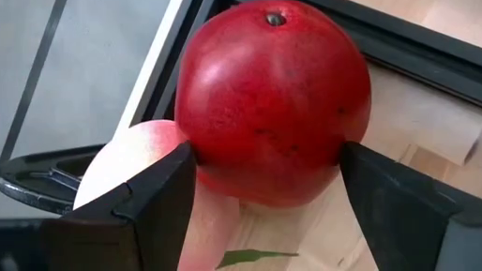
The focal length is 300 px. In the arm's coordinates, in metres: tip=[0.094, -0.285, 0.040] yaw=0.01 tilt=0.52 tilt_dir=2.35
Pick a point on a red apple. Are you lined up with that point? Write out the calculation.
Red apple: pixel (272, 102)
Where the gripper would land: (275, 153)
Offset right in the image ≈ 0.004 m
Offset up in the image ≈ 0.018 m
Image right, in the arm's axes = (cos(yaw), sin(yaw)) = (cos(0.01), sin(0.01)) = (1.000, 0.010)
Image up, in the arm's axes = (-sin(yaw), cos(yaw)) = (-0.010, 1.000)
Move = offset right × image right + offset up × image up = 0.004 × (1.000, 0.010) + 0.018 × (-0.010, 1.000) = (0.004, 0.018) m
Goal = tip + move = (0.094, -0.285) + (0.004, 0.018) = (0.098, -0.267) m
Length of the move = √(0.004² + 0.018²) = 0.018 m
Lined up (within 0.02 m)? 0.018 < 0.02, so yes
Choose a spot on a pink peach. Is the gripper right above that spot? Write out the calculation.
Pink peach: pixel (138, 147)
Where the gripper would land: (275, 153)
Offset right in the image ≈ -0.054 m
Offset up in the image ≈ 0.001 m
Image right, in the arm's axes = (cos(yaw), sin(yaw)) = (cos(0.01), sin(0.01)) = (1.000, 0.010)
Image up, in the arm's axes = (-sin(yaw), cos(yaw)) = (-0.010, 1.000)
Move = offset right × image right + offset up × image up = -0.054 × (1.000, 0.010) + 0.001 × (-0.010, 1.000) = (-0.054, 0.000) m
Goal = tip + move = (0.094, -0.285) + (-0.054, 0.000) = (0.040, -0.285) m
Length of the move = √((-0.054)² + 0.000²) = 0.054 m
Lined up (within 0.02 m)? 0.054 ≥ 0.02, so no
